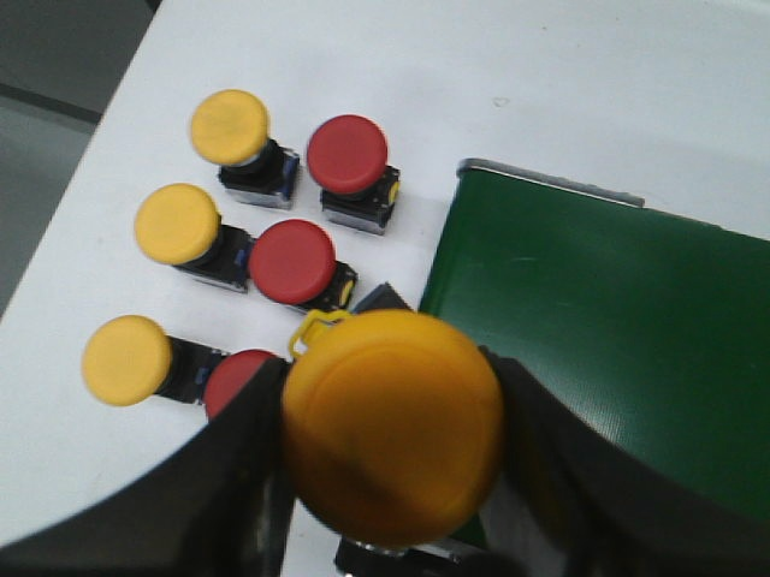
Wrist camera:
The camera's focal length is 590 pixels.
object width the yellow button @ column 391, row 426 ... 1.5in
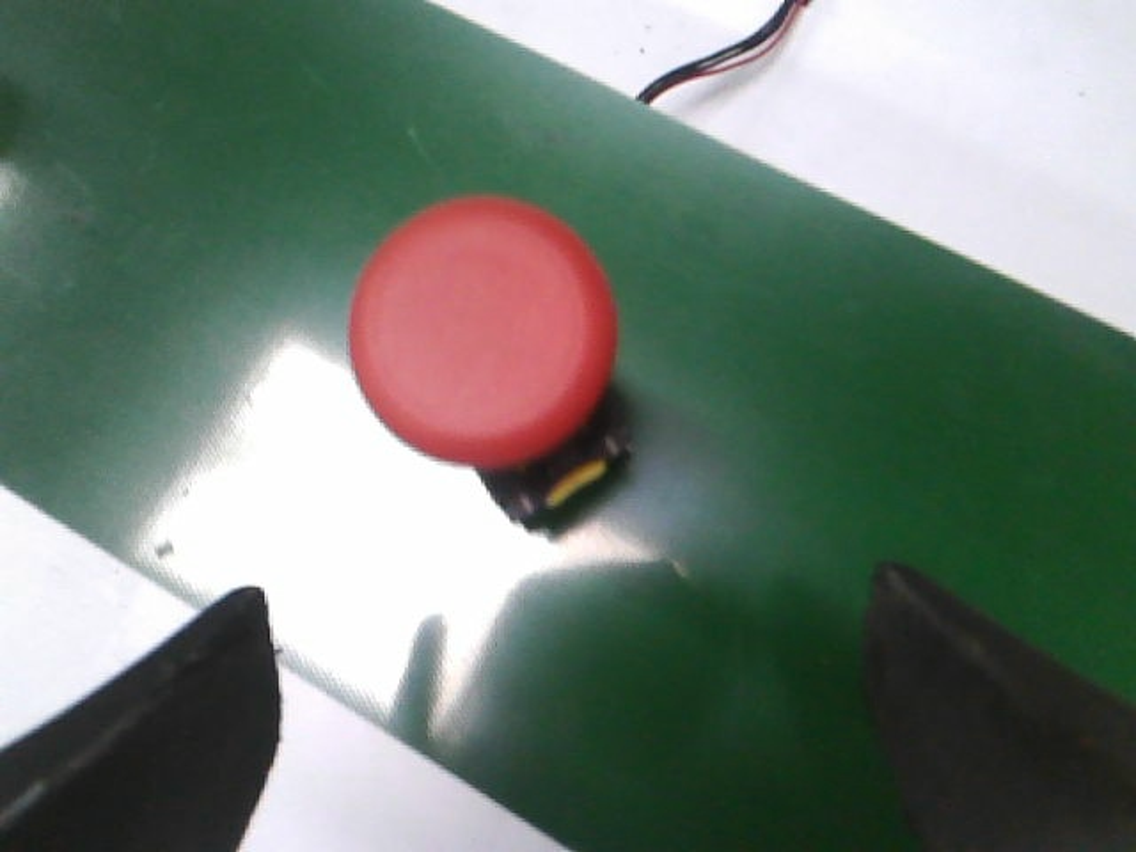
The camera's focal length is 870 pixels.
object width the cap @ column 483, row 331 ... 1.5in
